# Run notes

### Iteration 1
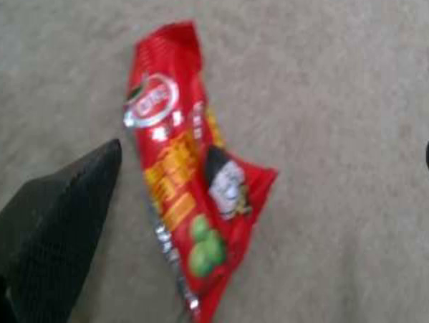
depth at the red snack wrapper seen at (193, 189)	12.7 cm
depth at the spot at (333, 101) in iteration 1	17.7 cm

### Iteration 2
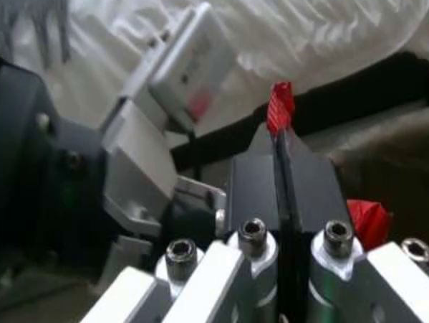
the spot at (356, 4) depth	90.9 cm
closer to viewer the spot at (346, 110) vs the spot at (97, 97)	The spot at (97, 97)

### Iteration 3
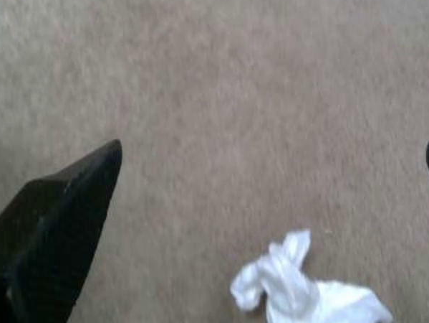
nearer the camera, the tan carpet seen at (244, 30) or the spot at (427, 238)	The spot at (427, 238)

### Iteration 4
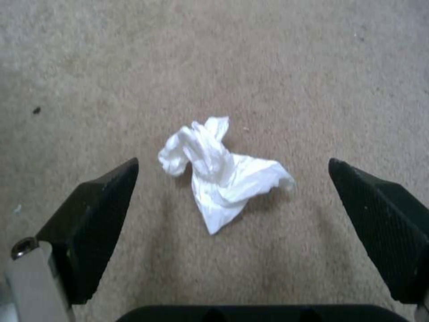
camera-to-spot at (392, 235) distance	8.2 cm
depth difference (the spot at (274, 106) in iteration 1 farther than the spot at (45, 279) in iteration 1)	7.9 cm
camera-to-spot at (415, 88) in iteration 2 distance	116.5 cm
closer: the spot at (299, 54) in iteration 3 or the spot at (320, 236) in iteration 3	The spot at (320, 236) in iteration 3
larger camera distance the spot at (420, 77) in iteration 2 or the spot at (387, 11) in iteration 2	The spot at (420, 77) in iteration 2
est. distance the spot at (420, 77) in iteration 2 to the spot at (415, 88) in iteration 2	3.7 cm
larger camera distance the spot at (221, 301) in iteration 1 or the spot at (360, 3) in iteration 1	The spot at (360, 3) in iteration 1
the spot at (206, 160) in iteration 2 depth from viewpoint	84.9 cm
